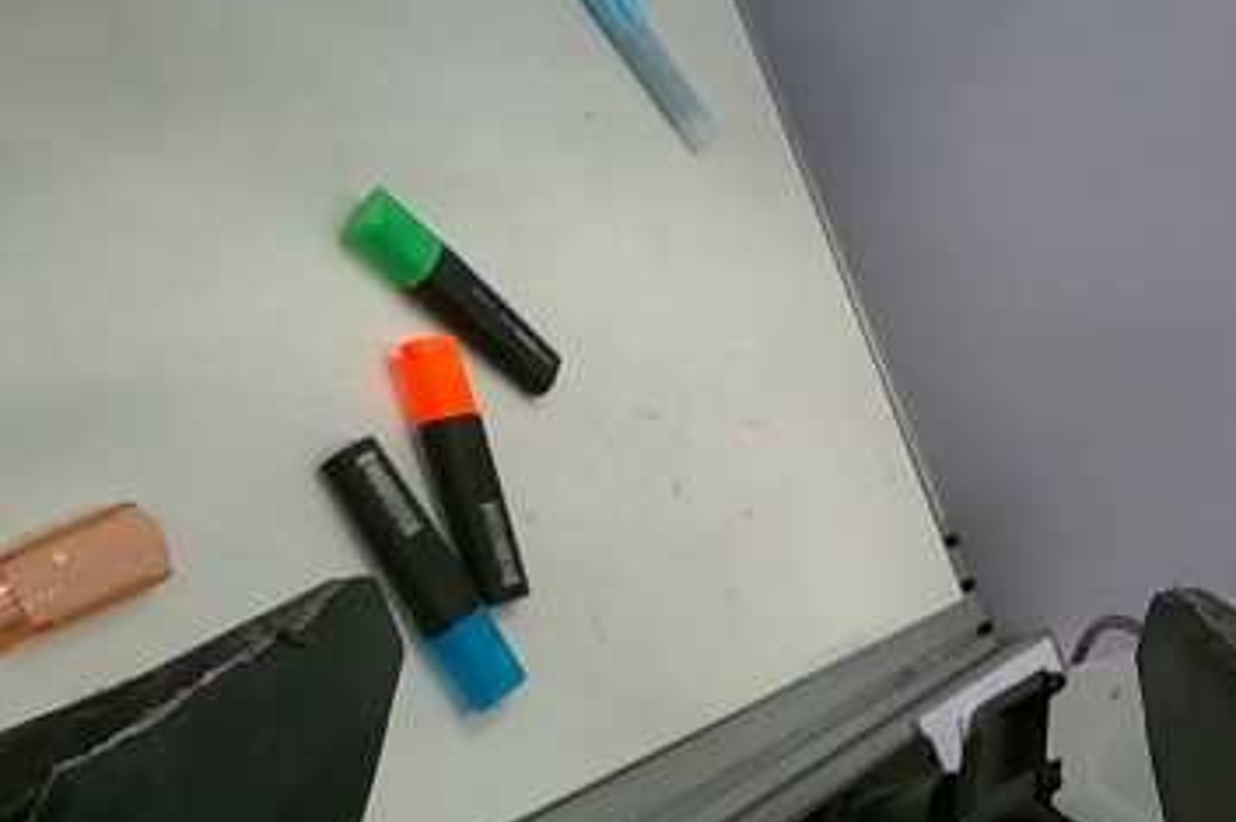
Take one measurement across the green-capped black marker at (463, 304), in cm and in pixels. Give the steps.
Real size: about 10.6 cm
Endpoints: (359, 209), (552, 386)
Size in pixels = sqrt((552 - 359)^2 + (386 - 209)^2) = 262 px
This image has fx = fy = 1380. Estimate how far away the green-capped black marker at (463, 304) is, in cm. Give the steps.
Depth = focal length * real size / size in pixels = 1380 * 10.6 / 262 = 55.8 cm
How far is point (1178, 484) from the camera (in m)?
0.83
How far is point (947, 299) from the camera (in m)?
0.89
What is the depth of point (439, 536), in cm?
49.6
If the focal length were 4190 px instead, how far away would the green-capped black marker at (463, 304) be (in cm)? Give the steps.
Depth = focal length * real size / size in pixels = 4190 * 10.6 / 262 = 169.5 cm
